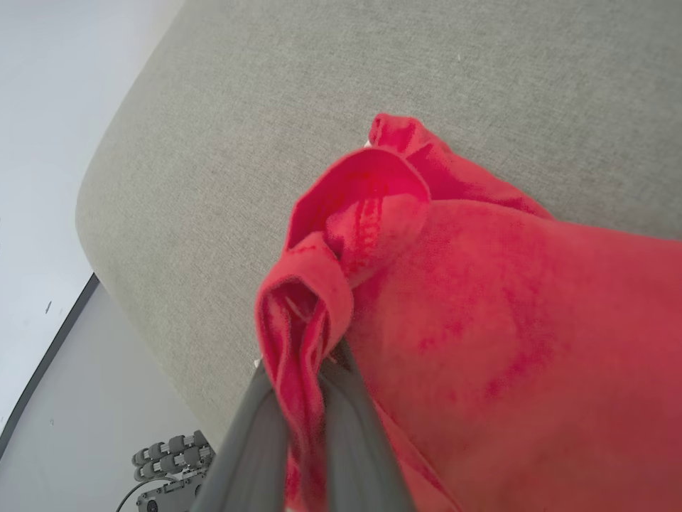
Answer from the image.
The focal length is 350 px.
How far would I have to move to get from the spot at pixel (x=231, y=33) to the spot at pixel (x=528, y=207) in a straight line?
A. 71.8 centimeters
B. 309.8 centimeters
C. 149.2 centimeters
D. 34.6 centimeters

D. 34.6 centimeters

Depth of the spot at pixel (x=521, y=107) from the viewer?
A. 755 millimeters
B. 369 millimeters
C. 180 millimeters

C. 180 millimeters

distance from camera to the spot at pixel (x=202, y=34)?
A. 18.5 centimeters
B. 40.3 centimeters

B. 40.3 centimeters

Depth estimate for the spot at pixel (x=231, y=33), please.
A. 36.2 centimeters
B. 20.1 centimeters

A. 36.2 centimeters

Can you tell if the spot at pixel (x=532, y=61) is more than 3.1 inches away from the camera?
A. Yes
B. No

A. Yes

